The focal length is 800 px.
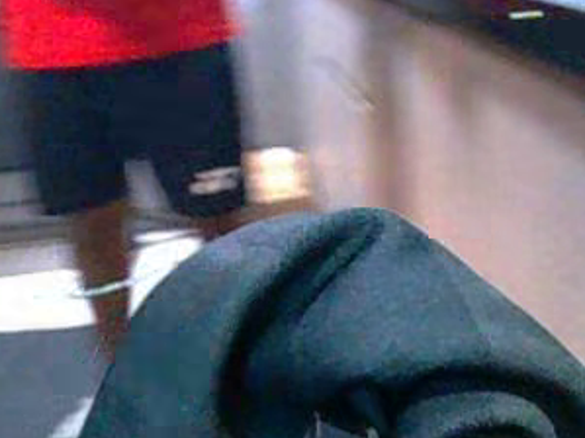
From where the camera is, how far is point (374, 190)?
134.4cm

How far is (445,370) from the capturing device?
0.300ft

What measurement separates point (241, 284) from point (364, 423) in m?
0.030

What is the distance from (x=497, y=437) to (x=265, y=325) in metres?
0.036

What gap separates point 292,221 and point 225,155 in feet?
3.645

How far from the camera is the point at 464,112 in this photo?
0.877m

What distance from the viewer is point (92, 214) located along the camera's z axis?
128.9 centimetres

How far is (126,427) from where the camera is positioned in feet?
0.380

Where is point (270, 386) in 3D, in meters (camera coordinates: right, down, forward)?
(-0.003, 0.022, 0.104)

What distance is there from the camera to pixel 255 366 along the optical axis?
10.7 cm

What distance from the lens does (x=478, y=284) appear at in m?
0.113

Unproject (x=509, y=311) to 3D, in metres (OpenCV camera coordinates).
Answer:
(0.030, 0.013, 0.108)

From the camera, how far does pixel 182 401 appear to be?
108mm

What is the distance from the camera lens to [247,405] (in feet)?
0.353

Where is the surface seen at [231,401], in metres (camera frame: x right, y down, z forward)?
(-0.008, 0.025, 0.107)
